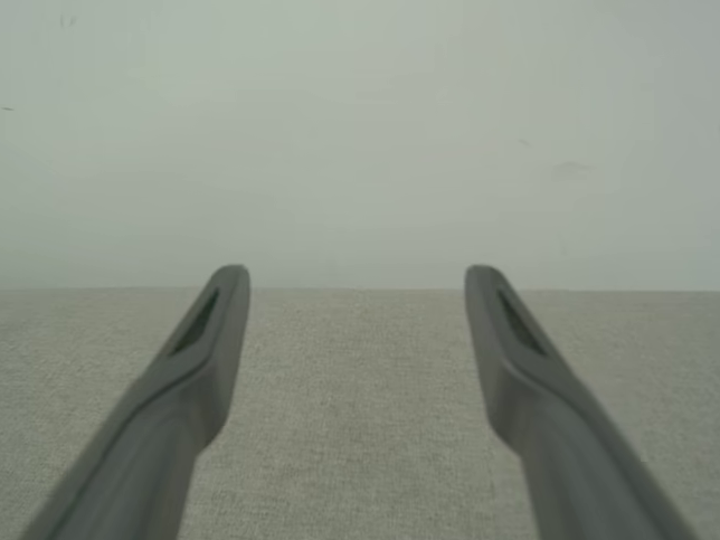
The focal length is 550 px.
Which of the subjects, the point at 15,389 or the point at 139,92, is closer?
the point at 15,389

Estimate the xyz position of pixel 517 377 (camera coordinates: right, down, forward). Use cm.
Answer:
(2.3, 1.5, 8.0)

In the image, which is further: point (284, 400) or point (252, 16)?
point (252, 16)

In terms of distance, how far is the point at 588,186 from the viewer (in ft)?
1.975

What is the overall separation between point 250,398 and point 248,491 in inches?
2.97

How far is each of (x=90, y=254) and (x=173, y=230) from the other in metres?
0.127

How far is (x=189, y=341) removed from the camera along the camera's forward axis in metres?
0.090

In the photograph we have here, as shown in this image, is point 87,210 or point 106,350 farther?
point 87,210

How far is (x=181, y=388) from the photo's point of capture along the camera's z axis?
80 mm

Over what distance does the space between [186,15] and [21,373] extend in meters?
0.400

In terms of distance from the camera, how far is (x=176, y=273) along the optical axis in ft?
2.304

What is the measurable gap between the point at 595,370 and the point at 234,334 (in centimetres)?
32.9

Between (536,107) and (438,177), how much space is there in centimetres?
12.5

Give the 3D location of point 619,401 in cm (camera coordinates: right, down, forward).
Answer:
(15.9, 8.1, 33.8)

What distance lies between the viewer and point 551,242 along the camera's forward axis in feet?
2.078

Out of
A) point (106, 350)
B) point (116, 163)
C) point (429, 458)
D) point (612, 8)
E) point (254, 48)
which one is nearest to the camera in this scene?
point (429, 458)

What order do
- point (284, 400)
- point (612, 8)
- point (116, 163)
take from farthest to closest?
point (116, 163)
point (612, 8)
point (284, 400)

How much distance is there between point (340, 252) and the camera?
66.7 centimetres

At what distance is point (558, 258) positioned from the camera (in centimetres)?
64.1

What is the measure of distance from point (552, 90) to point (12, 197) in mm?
667

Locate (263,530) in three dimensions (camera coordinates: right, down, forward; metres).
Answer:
(-0.046, 0.124, 0.263)

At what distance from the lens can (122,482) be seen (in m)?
0.067

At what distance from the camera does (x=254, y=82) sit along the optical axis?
1.948 ft
